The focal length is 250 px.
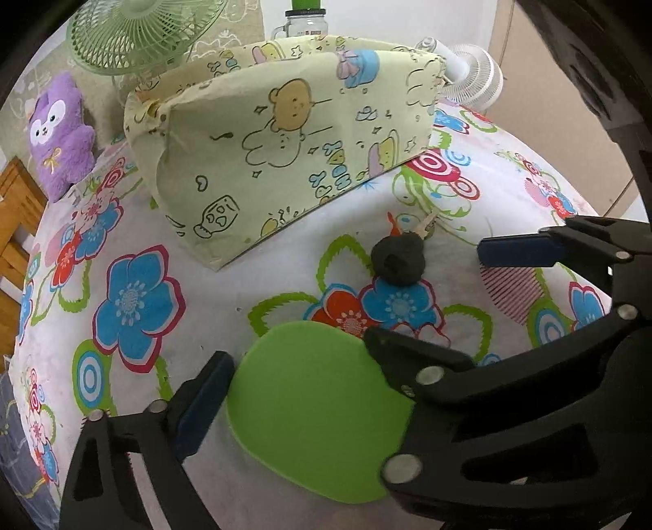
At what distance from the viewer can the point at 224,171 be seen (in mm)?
89

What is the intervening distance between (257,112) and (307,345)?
0.328 feet

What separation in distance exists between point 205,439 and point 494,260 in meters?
0.190

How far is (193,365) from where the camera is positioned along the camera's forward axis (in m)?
0.112

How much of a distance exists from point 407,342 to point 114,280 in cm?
19.6

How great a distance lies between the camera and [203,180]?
85 millimetres

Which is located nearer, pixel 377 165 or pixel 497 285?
pixel 497 285

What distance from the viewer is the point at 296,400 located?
0.326 feet

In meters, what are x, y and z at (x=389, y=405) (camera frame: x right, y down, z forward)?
(0.026, 0.051, 0.096)

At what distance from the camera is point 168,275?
137 millimetres

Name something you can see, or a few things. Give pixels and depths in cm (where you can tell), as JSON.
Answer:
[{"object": "flowered tablecloth", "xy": [135, 301], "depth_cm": 12.8}, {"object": "purple plush toy", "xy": [61, 130]}]

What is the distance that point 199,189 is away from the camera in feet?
0.286

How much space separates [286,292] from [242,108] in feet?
0.303

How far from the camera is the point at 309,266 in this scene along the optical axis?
139mm

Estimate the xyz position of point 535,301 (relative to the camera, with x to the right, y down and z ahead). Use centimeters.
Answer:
(14.2, 1.1, 12.9)

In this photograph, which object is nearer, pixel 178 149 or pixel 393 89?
pixel 178 149

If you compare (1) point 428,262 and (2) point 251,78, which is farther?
(1) point 428,262

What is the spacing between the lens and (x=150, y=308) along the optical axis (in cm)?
12.7
